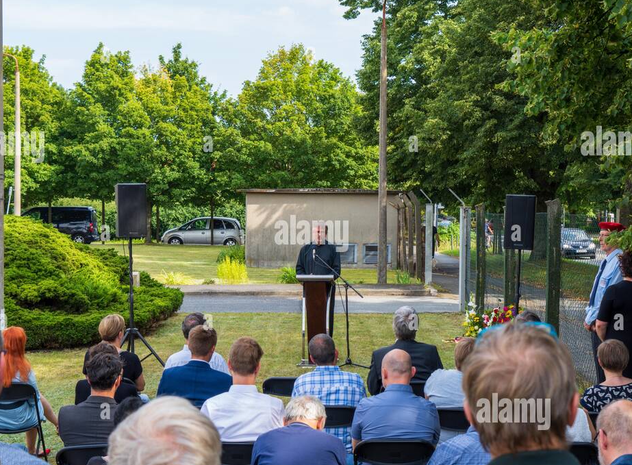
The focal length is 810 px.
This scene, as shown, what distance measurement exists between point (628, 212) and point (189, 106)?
1271 inches

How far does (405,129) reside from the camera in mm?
29050

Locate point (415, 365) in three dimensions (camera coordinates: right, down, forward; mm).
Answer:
(819, 1089, 6645)

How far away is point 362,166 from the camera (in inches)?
1626

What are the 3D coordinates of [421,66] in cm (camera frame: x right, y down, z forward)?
(381, -600, 2971)

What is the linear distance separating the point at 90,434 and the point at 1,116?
18.3 ft

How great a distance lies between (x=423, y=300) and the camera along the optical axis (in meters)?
18.7

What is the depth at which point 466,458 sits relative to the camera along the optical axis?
139 inches

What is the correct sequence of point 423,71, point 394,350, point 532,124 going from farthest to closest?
point 423,71 > point 532,124 > point 394,350

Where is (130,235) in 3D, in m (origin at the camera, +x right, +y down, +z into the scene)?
(-2.34, 0.04, 10.28)

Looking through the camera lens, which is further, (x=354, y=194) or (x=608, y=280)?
(x=354, y=194)

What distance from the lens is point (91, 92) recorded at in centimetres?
4469

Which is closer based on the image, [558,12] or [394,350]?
[394,350]

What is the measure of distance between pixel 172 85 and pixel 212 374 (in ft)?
135

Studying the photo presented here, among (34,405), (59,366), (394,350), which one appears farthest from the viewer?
(59,366)

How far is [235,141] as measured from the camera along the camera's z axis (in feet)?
139

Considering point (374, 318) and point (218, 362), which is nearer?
point (218, 362)

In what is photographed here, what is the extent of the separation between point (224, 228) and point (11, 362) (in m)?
38.2

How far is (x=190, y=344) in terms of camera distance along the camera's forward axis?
6087 mm

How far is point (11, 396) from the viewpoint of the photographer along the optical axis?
19.8ft

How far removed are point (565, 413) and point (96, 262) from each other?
1379 cm

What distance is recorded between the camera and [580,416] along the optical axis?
4.80 metres

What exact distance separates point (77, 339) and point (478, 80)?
1605cm
